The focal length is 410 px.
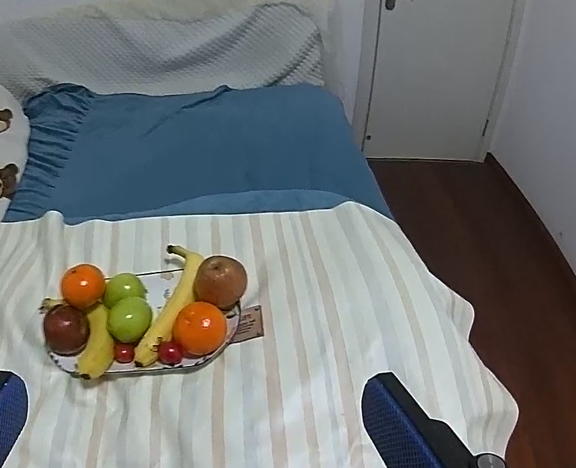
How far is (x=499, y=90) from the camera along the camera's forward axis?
6.454 ft

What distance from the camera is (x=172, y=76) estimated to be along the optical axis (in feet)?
5.33

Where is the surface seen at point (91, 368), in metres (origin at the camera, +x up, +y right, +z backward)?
(-0.157, -0.223, -0.424)

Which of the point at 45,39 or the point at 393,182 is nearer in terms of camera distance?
the point at 45,39

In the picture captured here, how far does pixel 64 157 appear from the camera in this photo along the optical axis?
1278 mm

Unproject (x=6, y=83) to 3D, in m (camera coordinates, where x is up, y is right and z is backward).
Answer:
(0.713, -1.218, -1.460)

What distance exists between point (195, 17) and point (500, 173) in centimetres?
181.5

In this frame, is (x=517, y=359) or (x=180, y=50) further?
(x=180, y=50)

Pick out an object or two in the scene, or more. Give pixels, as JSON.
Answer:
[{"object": "oval glass plate", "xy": [197, 366]}]

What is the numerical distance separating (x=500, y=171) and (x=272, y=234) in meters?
2.04

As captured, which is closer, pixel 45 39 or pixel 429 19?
pixel 45 39

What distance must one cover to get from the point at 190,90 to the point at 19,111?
722 millimetres

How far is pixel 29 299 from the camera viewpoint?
1.643 ft

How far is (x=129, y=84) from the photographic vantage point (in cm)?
160.8

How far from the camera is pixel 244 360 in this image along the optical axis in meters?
0.47

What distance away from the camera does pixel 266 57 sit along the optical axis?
1.64 meters

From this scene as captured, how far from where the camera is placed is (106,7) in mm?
1389

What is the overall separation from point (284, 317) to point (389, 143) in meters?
1.83
